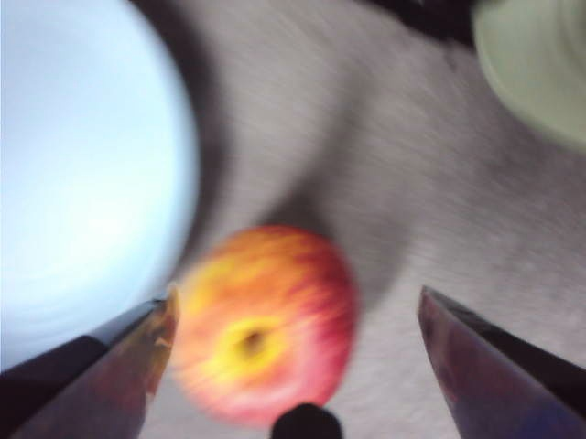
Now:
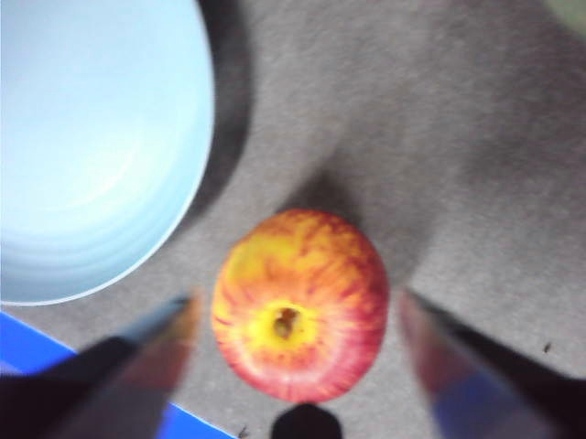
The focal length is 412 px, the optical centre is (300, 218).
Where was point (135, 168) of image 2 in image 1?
[112, 235]
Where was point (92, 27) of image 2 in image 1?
[70, 106]
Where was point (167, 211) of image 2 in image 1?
[142, 277]
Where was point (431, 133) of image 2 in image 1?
[395, 193]
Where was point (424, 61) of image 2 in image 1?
[384, 127]
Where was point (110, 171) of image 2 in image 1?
[88, 239]
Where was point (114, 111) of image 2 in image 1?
[92, 182]
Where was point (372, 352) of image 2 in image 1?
moved
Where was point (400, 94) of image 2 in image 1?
[363, 158]
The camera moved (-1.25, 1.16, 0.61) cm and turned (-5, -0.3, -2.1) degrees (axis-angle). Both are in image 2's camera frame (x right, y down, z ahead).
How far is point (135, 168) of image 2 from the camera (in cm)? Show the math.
Match in image 1: (112, 235)
Lens distortion: small
Without the rotation = (112, 235) rotated by (5, 0.3, 2.1) degrees = (115, 192)
Shift in y = 192 - 168 = 24 px
Pixels from centre = 192 - 218 = -26 px
Depth = (focal length * move down - pixels from centre * move ahead) / shift = (412 * 1.16 - (-26) * 0.61) / 24 = (477.92 - (-15.86)) / 24 = 493.78 / 24 = 20.6 cm
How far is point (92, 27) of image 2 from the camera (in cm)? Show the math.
Match in image 1: (70, 106)
Lens distortion: small
Without the rotation = (70, 106) rotated by (5, 0.3, 2.1) degrees = (71, 58)
Shift in y = 58 - 27 = 31 px
Pixels from centre = 58 - 218 = -160 px
Depth = (focal length * move down - pixels from centre * move ahead) / shift = (412 * 1.16 - (-160) * 0.61) / 31 = (477.92 - (-97.6)) / 31 = 575.52 / 31 = 18.6 cm
